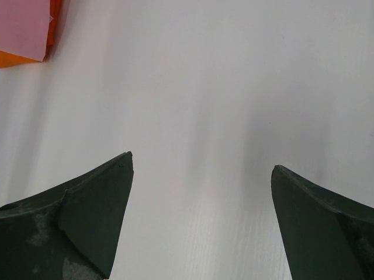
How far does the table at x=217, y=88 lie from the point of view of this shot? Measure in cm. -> 31.5 cm
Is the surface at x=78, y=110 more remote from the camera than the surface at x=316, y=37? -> Yep
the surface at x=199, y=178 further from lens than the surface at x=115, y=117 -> Nope
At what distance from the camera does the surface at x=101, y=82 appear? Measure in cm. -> 44.2 cm
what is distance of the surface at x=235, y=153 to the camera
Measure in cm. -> 28.7 cm
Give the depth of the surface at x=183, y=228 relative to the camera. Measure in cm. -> 30.8 cm
